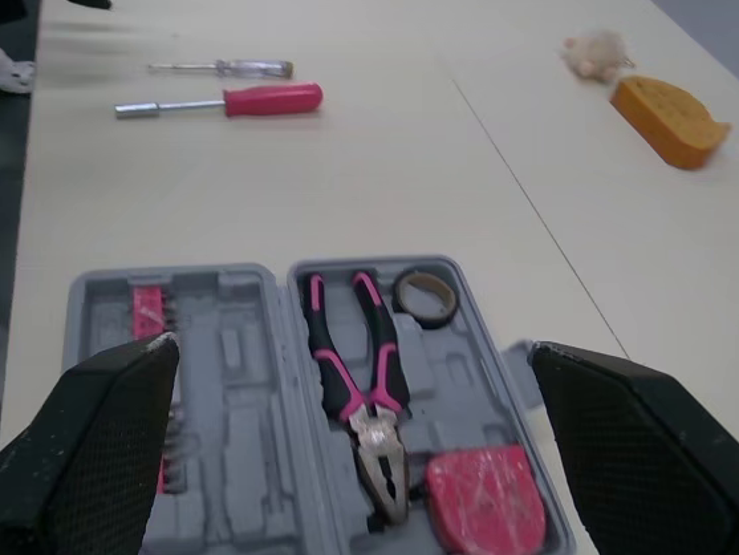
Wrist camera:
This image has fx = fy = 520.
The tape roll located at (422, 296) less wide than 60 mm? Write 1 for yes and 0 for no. 1
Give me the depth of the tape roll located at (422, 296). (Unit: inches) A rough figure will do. Around 14 in.
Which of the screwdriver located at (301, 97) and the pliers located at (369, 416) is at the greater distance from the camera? I think the screwdriver.
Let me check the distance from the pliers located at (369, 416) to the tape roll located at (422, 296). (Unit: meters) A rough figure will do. It's about 0.10 m.
